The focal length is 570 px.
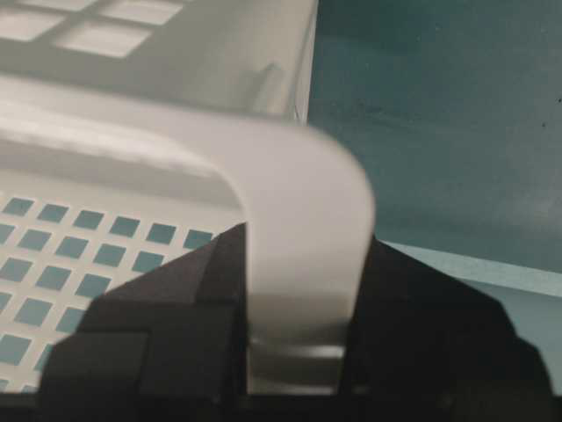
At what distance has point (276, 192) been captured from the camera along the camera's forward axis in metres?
0.091

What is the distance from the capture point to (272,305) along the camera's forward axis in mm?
105

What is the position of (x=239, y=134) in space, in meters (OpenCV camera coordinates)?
(-0.006, -0.013, 0.086)

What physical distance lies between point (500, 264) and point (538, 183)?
39 millimetres

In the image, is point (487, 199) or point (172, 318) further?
point (487, 199)

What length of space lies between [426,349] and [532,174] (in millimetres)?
139

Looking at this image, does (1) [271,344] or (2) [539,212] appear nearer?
(1) [271,344]

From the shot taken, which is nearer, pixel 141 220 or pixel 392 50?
pixel 392 50

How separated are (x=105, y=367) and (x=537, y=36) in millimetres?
163

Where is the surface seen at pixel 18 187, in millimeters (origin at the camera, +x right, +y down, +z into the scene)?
(-112, -14, 247)

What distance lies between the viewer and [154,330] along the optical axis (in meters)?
0.090

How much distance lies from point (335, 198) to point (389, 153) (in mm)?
126

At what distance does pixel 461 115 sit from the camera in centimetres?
19.7

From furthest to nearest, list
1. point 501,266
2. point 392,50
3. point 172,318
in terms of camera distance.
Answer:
point 501,266 > point 392,50 > point 172,318

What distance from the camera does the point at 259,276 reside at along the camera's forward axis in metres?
0.101

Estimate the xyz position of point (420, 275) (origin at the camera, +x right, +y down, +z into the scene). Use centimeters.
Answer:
(2.8, 1.1, 11.3)

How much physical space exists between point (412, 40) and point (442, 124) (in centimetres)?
3.2

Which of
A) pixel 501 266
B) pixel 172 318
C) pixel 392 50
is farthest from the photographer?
pixel 501 266

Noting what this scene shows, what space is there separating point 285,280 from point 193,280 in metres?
0.019

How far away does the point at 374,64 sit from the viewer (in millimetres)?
192

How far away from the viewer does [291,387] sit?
116mm

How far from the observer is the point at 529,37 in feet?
0.586

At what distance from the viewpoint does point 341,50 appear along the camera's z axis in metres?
0.192
